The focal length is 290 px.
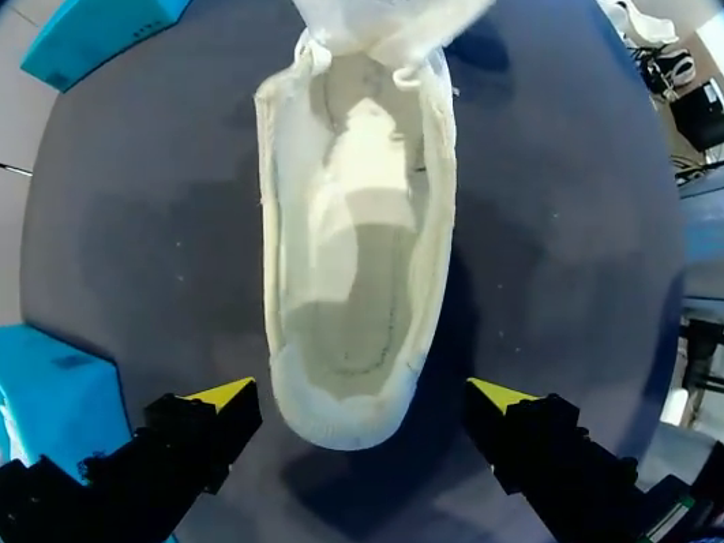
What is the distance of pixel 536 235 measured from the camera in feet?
0.622

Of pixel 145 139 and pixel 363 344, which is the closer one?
pixel 363 344

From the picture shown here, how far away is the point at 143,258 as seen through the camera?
0.200 meters

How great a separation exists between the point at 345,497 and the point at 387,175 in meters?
0.254

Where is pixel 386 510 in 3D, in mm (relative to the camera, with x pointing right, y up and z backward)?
(22, -212, -190)

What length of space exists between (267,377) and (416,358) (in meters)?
0.138

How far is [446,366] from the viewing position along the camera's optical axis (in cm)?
19.1

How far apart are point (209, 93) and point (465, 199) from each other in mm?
240

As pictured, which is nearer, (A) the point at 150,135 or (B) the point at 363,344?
(B) the point at 363,344

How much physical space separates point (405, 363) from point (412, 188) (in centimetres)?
10.8

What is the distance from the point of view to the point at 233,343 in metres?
0.196

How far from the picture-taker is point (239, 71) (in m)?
0.199

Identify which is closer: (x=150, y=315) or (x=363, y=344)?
(x=363, y=344)

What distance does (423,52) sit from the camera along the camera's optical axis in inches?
3.37

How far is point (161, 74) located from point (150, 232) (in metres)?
0.187

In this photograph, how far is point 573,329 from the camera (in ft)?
0.614

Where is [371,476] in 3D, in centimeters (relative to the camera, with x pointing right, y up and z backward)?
(0.8, -16.6, -19.1)

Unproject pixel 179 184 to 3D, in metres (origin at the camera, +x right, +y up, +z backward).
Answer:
(-0.153, 0.073, -0.199)

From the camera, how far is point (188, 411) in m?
0.065

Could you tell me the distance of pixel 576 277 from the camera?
18.8 centimetres

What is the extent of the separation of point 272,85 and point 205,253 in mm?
159
